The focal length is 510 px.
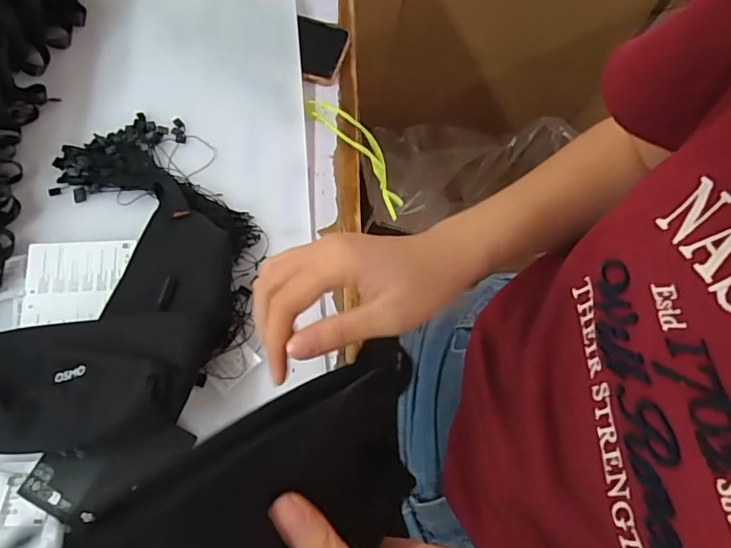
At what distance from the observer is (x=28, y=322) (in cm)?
39.8

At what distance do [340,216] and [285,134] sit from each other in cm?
10.2

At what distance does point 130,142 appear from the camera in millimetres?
471

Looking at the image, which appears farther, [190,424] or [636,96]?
[190,424]

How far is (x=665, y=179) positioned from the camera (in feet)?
0.897

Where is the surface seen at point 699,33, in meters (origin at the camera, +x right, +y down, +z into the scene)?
(0.178, -0.130, 0.289)

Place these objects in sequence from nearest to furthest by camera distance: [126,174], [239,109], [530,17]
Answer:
[126,174] < [239,109] < [530,17]

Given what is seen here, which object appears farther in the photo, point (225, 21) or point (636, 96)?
point (225, 21)

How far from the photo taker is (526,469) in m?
0.333

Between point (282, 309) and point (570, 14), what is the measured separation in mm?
1008

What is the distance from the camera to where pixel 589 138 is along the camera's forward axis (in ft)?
1.284

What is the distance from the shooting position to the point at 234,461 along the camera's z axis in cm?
19.3

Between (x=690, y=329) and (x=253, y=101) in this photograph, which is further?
(x=253, y=101)

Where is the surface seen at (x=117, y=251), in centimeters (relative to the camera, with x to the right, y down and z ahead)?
(-22.0, -2.0, 42.6)

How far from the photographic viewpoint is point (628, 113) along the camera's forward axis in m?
0.334

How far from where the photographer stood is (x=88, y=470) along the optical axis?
13.87 inches

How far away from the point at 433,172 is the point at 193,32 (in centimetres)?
77.5

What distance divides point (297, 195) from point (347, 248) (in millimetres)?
209

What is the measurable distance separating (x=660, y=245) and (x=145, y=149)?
0.430m

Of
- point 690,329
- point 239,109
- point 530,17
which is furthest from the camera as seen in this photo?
point 530,17

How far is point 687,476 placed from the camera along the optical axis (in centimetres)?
23.3

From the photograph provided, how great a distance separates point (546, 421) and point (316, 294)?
0.168 metres

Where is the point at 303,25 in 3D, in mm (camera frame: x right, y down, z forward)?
(-72, -279, 557)
